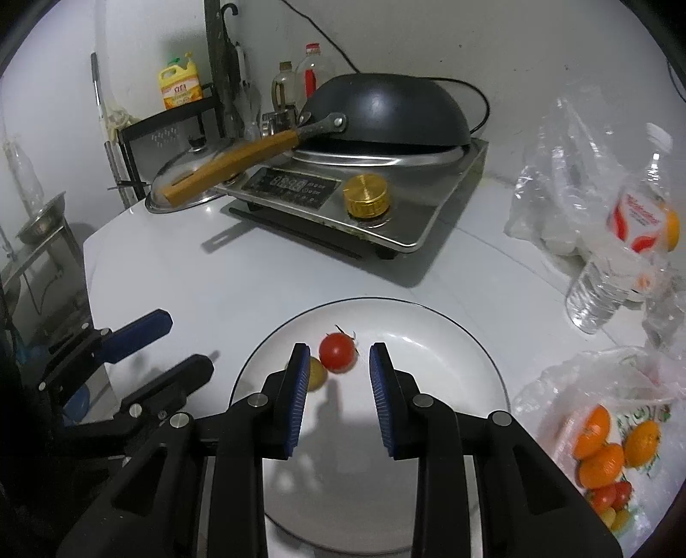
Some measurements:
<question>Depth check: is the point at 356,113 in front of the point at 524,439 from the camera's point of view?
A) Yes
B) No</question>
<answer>B) No</answer>
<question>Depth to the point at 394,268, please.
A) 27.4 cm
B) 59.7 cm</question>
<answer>A) 27.4 cm</answer>
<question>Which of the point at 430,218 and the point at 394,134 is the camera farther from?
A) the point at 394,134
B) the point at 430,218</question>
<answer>A) the point at 394,134</answer>
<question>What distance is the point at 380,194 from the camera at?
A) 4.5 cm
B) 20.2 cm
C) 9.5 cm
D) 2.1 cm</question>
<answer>B) 20.2 cm</answer>
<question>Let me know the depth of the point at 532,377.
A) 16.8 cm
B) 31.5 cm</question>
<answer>A) 16.8 cm</answer>
